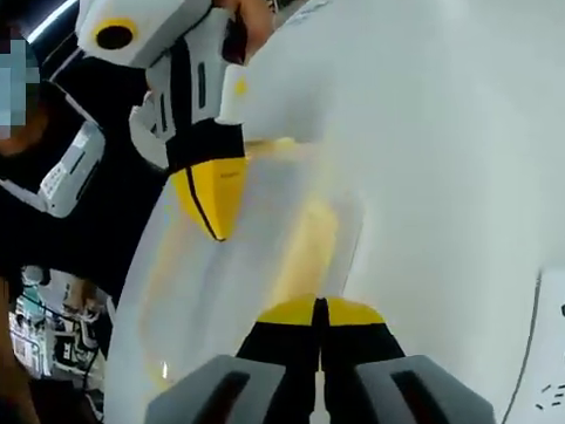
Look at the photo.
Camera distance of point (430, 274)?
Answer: ~0.143 m.
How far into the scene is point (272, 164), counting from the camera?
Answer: ~0.296 m.
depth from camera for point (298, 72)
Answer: ~0.390 m.
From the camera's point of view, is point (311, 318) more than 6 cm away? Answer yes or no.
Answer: Yes.
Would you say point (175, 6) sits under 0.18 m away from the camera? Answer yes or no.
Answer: Yes.
